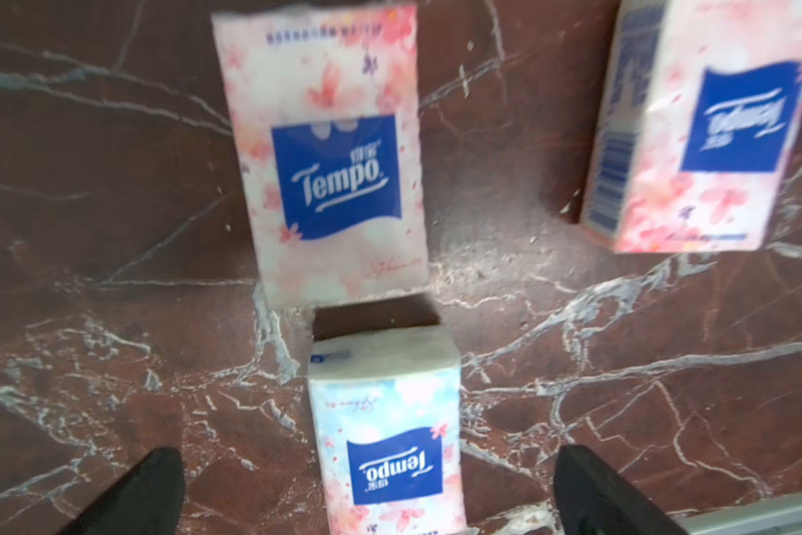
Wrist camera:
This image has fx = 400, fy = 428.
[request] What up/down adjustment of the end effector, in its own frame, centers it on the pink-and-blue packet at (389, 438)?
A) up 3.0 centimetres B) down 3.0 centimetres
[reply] B)
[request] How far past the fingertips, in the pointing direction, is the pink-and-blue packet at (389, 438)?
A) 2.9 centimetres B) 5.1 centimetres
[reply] A)
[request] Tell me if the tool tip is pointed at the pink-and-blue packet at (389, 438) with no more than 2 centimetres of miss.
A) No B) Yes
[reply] A)
